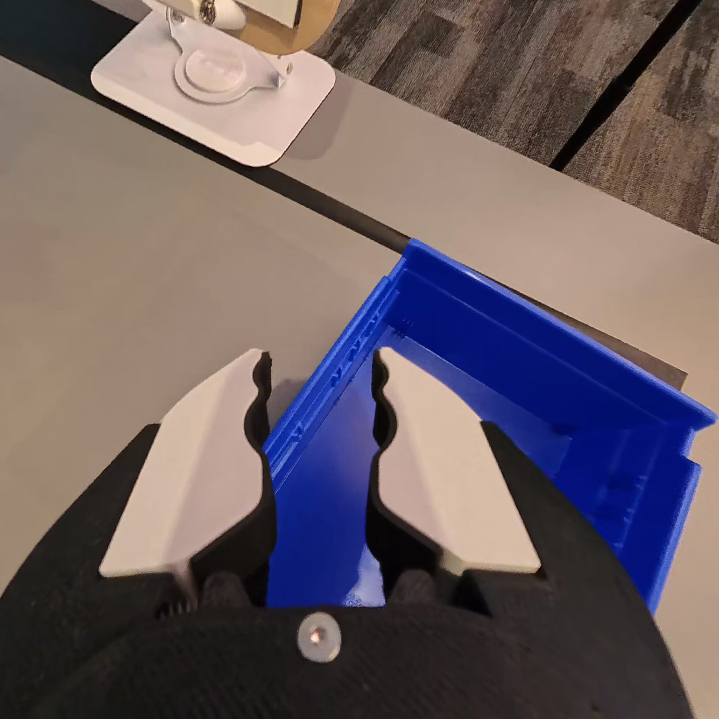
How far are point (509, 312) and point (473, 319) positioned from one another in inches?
1.07

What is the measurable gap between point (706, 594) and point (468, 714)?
1.296 feet

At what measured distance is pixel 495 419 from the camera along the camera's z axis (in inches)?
12.94

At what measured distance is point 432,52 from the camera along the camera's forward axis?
1.553 meters

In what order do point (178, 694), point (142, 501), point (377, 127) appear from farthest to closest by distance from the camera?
point (377, 127) > point (142, 501) > point (178, 694)

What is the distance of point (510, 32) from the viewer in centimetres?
164.8

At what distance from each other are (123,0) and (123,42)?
0.249ft

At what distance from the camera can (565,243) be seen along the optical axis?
15.86 inches

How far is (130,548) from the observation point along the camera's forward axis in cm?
6.0

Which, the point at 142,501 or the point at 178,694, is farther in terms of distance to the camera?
the point at 142,501

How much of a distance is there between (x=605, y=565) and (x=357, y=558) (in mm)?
246

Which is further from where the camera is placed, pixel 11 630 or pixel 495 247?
pixel 495 247

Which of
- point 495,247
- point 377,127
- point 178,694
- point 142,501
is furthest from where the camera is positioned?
point 377,127

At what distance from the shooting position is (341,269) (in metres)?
0.358

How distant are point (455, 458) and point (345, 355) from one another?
0.165m

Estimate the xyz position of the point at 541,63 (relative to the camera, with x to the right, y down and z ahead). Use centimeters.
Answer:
(70.3, -115.7, 160.6)

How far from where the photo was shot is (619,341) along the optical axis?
0.374 metres

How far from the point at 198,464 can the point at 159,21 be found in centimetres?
56.2

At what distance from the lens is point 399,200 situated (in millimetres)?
392

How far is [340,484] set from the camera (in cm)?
29.3

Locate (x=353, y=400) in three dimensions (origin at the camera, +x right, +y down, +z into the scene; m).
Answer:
(-0.006, 0.035, 0.316)

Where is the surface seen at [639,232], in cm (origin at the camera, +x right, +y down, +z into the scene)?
(28.3, -12.8, 42.0)

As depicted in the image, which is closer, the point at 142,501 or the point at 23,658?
the point at 23,658
